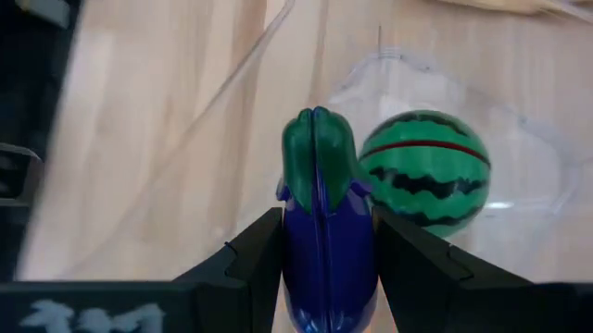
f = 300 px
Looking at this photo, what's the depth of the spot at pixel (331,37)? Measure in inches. 8.2 inches
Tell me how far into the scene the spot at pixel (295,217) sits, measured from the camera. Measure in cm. 8.6 centimeters
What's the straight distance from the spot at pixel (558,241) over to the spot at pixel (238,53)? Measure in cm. 23.2 centimeters
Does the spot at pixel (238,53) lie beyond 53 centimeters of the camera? Nope
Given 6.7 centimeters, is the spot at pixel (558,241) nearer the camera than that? Nope
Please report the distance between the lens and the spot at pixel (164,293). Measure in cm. 3.5 centimeters
